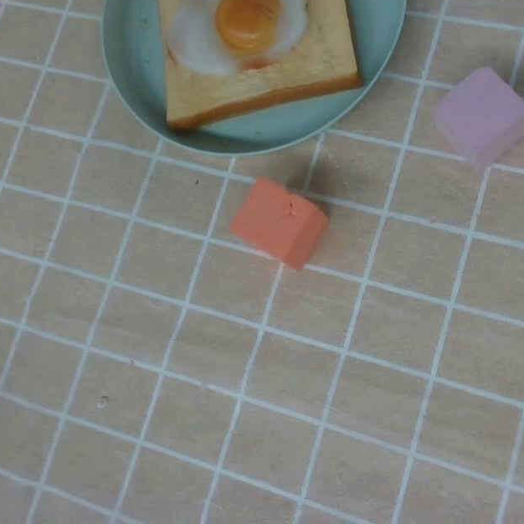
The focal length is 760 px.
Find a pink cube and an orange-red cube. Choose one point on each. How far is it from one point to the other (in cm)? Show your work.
Pink cube: pixel (482, 112), depth ≈ 38.4 cm
Orange-red cube: pixel (281, 223), depth ≈ 39.5 cm
Gap across the image ≈ 11.7 cm
Depth gap = 39.5 − 38.4 = 1.1 cm
Total distance = √(gap across the image² + depth gap²) = √(11.7² + 1.1²) = 11.8 cm
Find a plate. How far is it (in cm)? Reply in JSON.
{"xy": [263, 131], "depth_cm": 44.5}
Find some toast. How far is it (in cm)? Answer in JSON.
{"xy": [315, 70], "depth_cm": 42.8}
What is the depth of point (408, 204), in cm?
41.7
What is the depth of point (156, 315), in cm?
43.7
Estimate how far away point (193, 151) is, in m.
0.433
